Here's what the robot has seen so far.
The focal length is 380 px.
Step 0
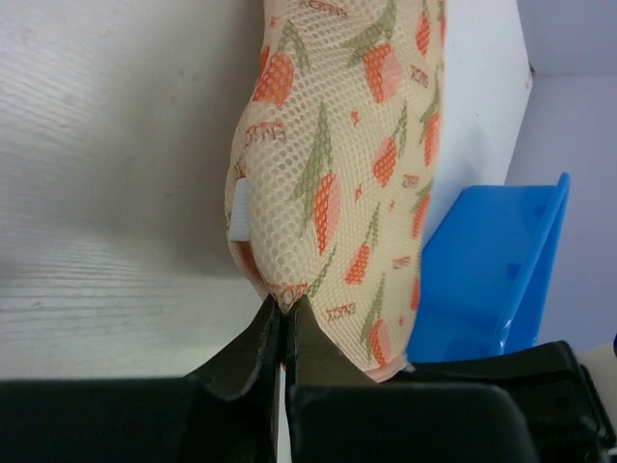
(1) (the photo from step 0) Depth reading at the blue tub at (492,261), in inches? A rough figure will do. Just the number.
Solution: 16
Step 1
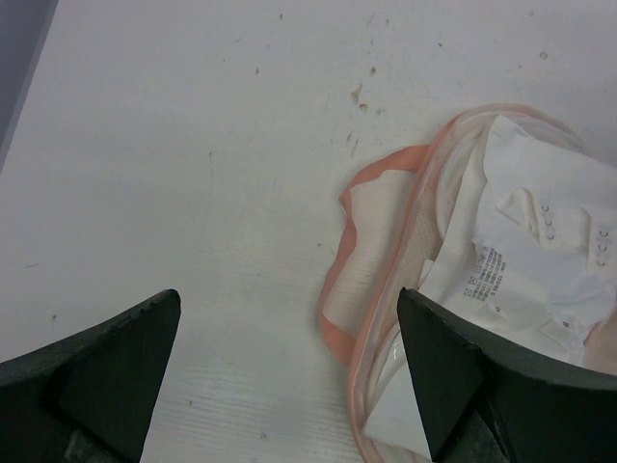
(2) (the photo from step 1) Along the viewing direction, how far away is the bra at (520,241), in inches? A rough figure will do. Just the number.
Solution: 11
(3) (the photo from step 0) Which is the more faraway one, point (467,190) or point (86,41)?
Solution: point (467,190)
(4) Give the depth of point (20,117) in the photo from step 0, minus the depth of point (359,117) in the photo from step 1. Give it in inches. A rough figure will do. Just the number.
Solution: -8
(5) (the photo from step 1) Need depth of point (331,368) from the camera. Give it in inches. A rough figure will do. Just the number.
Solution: 12
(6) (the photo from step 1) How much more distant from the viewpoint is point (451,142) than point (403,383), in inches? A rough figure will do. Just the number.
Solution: 2
